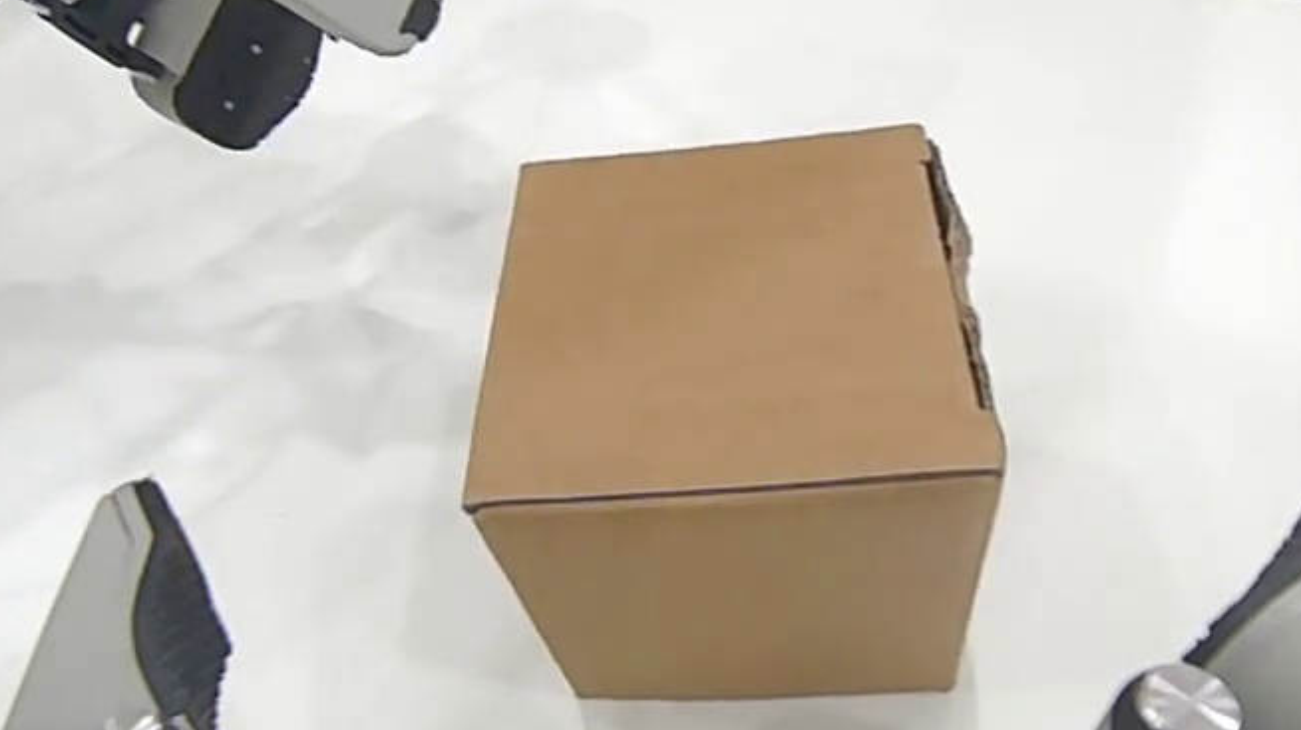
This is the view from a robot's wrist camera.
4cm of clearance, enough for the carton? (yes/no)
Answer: no
